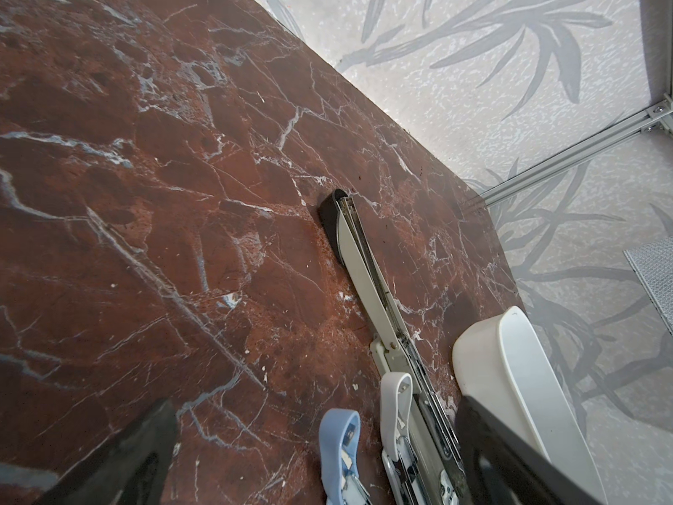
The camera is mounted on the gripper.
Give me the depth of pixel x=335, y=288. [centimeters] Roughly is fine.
It's about 26 cm away.
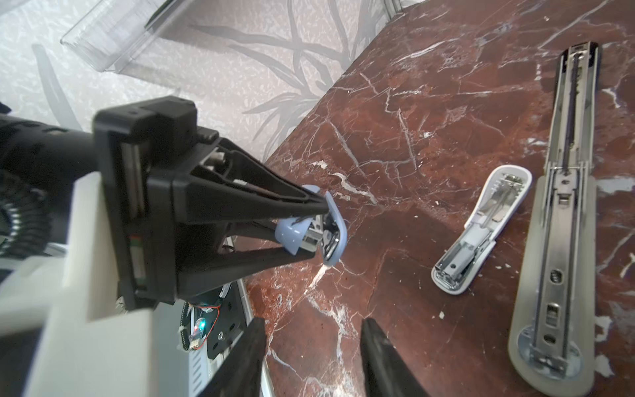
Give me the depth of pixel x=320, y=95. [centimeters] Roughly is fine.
It's about 67 cm away.
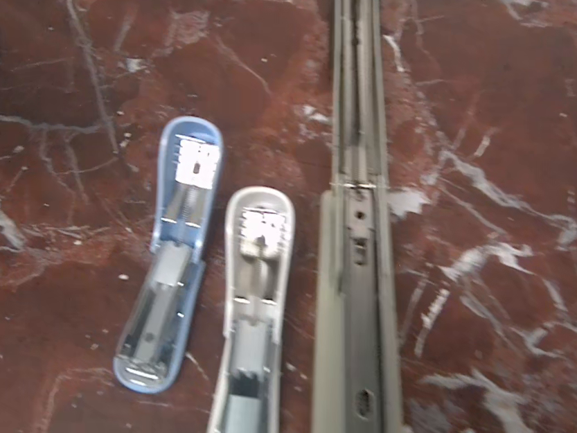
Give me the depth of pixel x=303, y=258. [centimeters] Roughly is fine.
It's about 22 cm away.
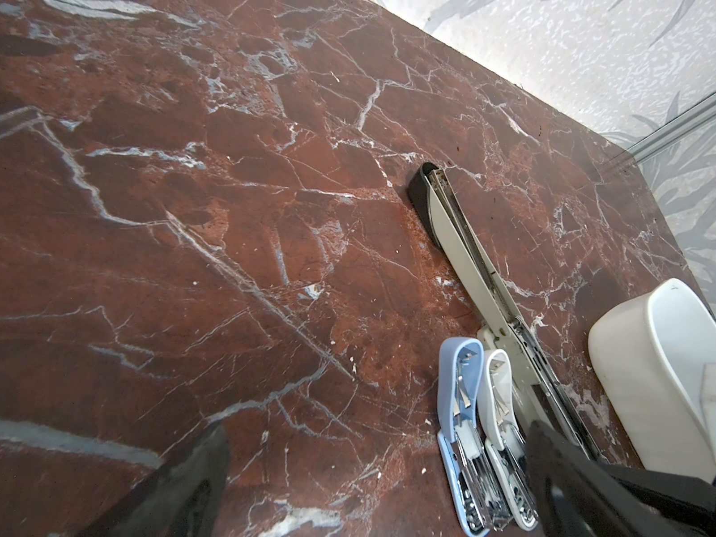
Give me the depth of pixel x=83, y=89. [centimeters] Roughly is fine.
It's about 18 cm away.
